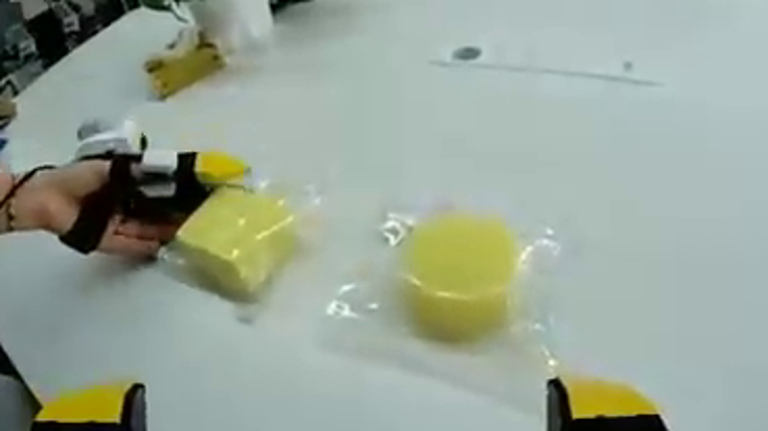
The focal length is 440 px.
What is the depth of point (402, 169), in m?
0.411
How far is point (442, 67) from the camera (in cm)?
53.7
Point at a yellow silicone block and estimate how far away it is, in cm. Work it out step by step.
Location: (461, 259)
Opposite edges: (459, 215), (459, 340)
Apparent size = 340 - 215 = 125 px
Real size ≈ 8.4 cm
Depth = focal length · real size / apparent size = 440 · 8.4 / 125 = 29.6 cm
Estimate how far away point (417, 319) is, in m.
0.290
